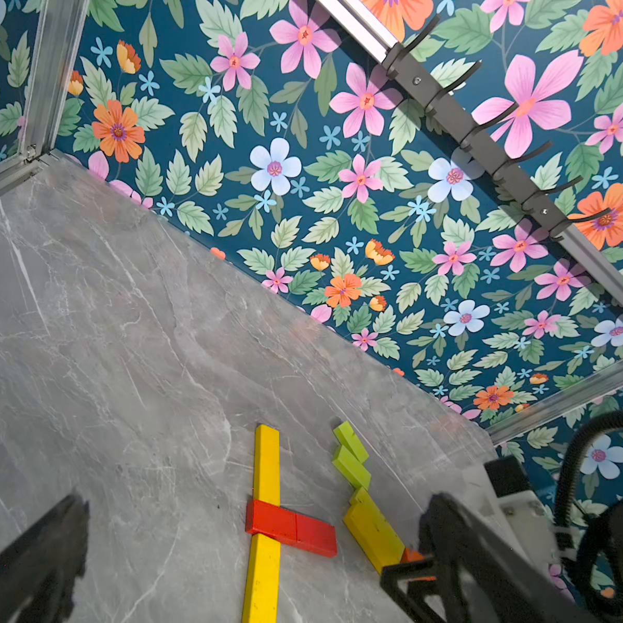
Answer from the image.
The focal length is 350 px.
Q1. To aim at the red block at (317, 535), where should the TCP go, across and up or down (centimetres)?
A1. Roughly 6 centimeters to the right and 31 centimeters down.

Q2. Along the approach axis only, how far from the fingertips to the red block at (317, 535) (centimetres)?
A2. Approximately 19 centimeters.

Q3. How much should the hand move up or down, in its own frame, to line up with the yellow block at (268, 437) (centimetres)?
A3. For the arm to point straight at the yellow block at (268, 437), its up/down shift in gripper coordinates is 24 centimeters down.

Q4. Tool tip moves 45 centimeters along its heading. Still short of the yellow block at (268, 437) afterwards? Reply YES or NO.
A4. NO

